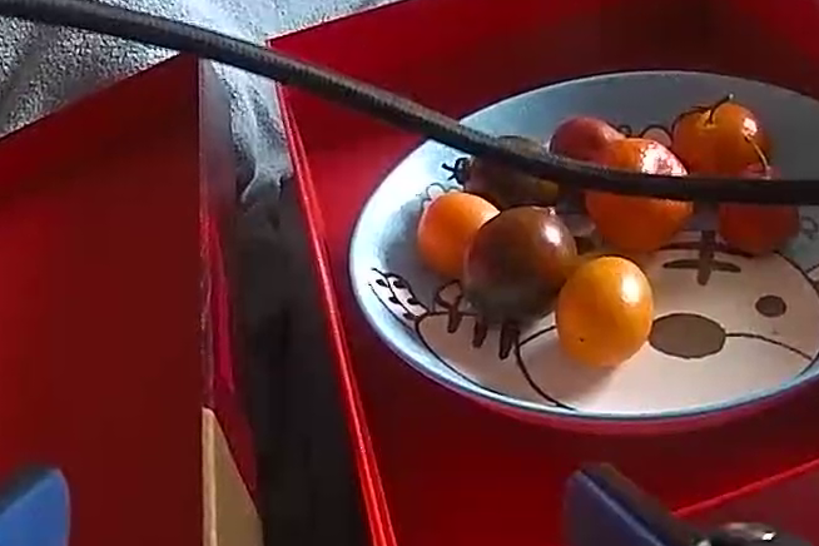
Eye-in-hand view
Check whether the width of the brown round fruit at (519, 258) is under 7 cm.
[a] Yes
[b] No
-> a
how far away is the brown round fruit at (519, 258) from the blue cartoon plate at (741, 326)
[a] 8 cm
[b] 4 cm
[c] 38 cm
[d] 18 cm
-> a
